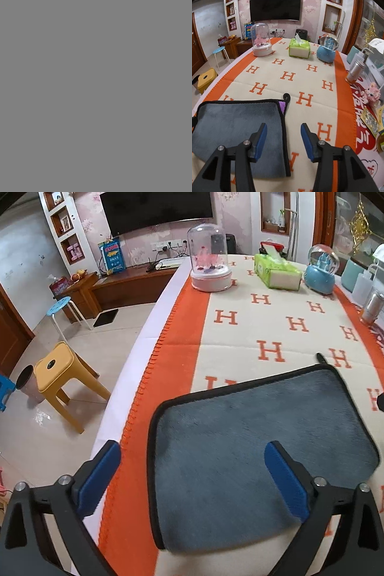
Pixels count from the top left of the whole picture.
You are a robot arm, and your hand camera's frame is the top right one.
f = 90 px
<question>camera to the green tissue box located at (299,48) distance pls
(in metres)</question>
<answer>Around 0.375 m</answer>
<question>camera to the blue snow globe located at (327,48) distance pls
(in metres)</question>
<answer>Around 0.365 m</answer>
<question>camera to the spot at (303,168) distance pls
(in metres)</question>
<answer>Around 0.149 m</answer>
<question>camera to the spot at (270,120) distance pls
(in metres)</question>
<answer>Around 0.200 m</answer>
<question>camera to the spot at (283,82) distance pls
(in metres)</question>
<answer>Around 0.299 m</answer>
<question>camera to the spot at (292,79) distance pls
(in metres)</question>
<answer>Around 0.312 m</answer>
